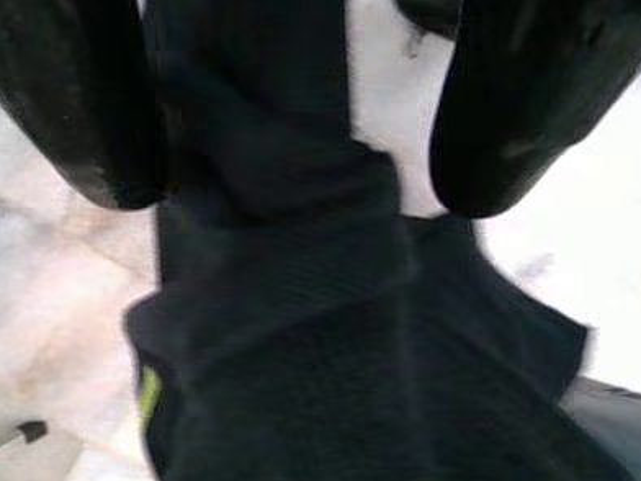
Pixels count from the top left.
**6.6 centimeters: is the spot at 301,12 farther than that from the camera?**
yes

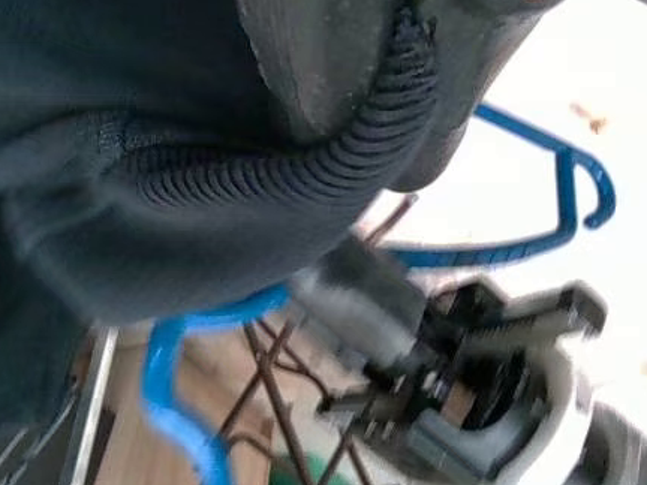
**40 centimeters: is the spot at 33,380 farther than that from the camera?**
yes

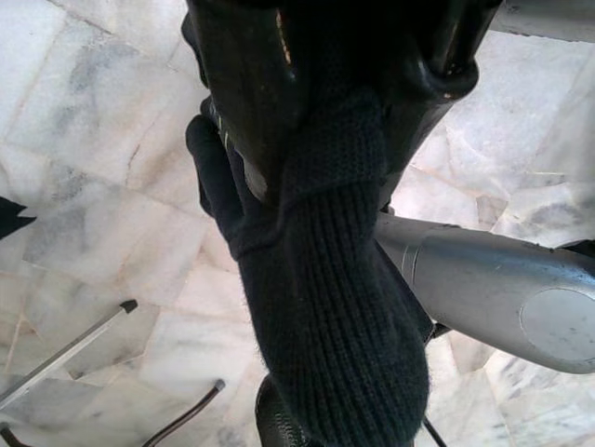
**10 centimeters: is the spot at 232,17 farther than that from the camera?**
no

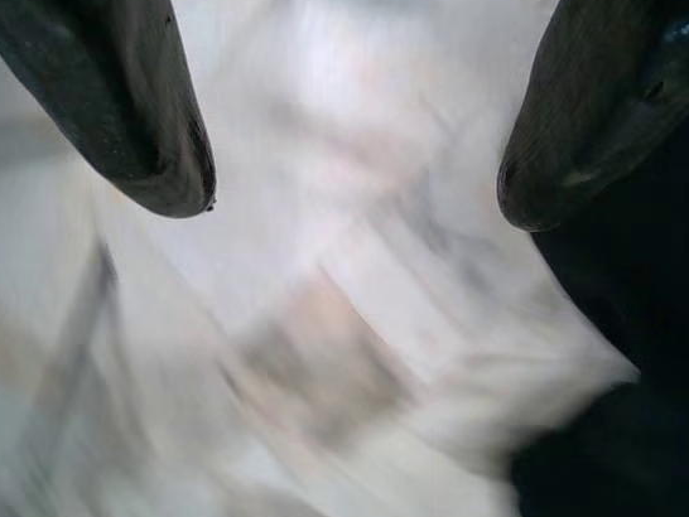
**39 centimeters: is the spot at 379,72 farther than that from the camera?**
yes

